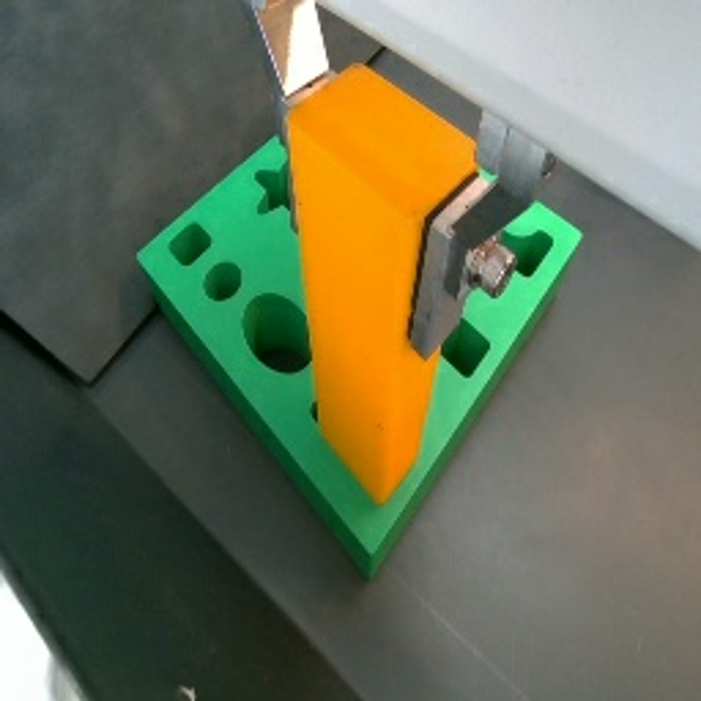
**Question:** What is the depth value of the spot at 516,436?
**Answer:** It's 292 millimeters away.

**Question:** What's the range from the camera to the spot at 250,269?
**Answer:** About 296 millimeters from the camera.

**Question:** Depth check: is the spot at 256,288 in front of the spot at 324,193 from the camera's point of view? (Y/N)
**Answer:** N.

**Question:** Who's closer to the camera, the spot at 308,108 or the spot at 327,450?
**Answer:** the spot at 308,108

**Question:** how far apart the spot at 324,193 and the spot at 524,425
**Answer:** Around 225 millimeters.

